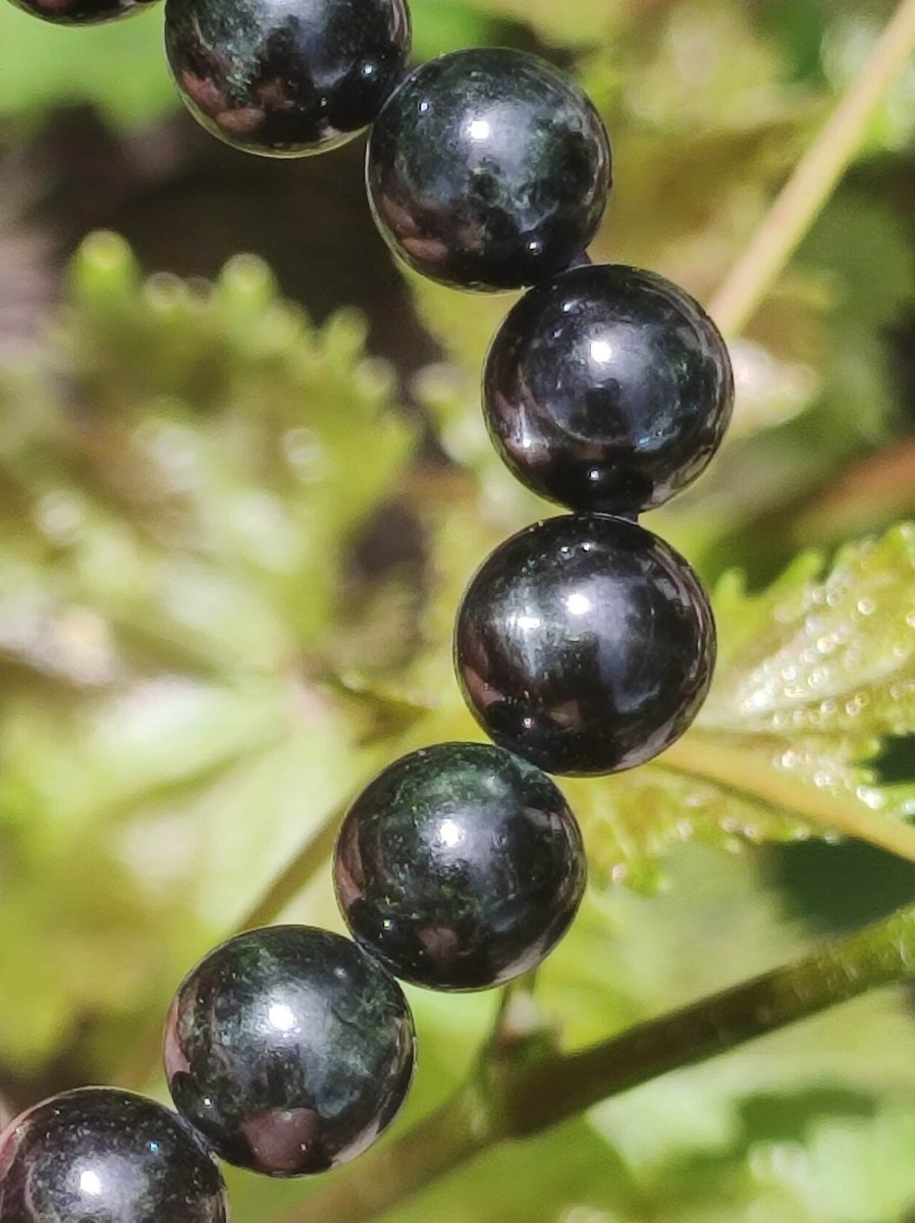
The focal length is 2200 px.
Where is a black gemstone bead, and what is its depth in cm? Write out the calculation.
Position in the image: (585, 643)
Edge pixels: (463, 604), (707, 685)
Apparent span = √((707 - 463)² + (685 - 604)²) = 257 px
Actual span ≈ 1.0 cm
Distance from the camera = focal length × actual span / apparent span = 2200 × 1.0 / 257 = 8.6 cm
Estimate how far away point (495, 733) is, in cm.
8.8
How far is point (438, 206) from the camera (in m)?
0.09
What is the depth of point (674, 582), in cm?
8.7
